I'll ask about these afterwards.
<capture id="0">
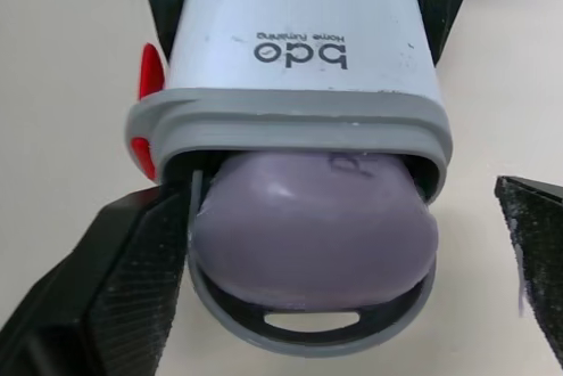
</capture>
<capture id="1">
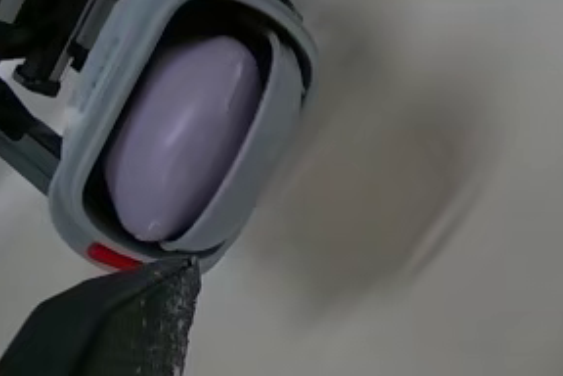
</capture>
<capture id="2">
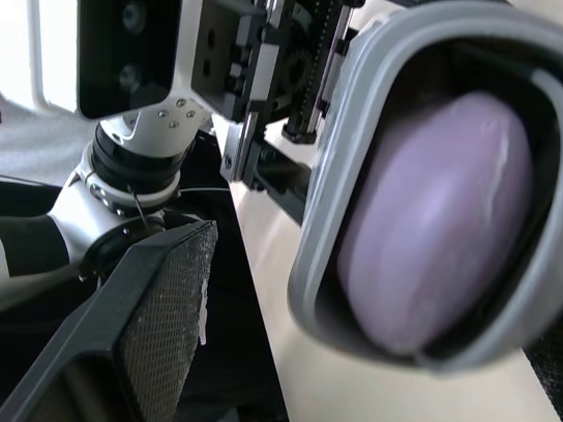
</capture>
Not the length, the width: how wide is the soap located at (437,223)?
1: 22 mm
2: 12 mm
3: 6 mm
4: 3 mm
1
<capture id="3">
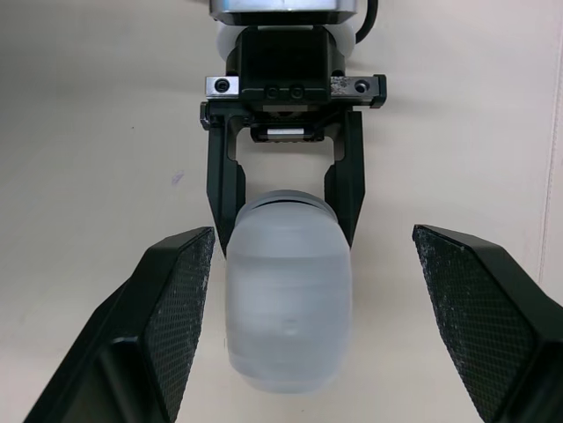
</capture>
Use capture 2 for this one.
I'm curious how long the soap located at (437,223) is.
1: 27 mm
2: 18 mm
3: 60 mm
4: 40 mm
4
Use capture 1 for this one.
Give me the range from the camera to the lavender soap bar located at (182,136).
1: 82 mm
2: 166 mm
2
